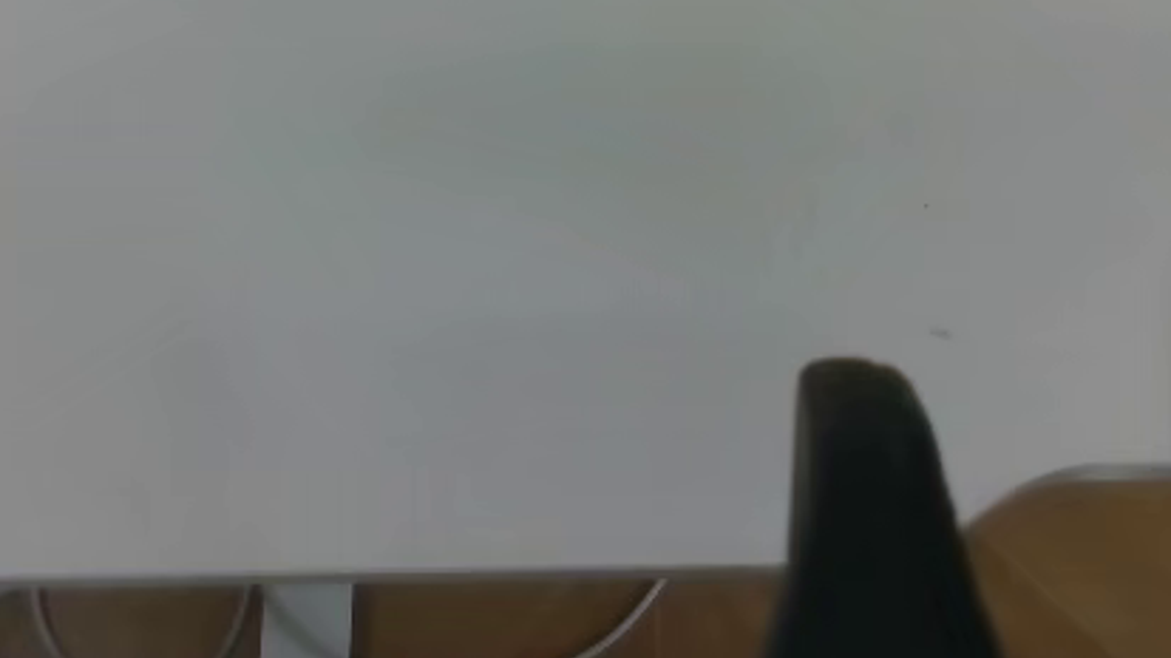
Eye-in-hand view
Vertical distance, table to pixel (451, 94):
0.0 cm.
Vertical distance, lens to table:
46.2 cm.
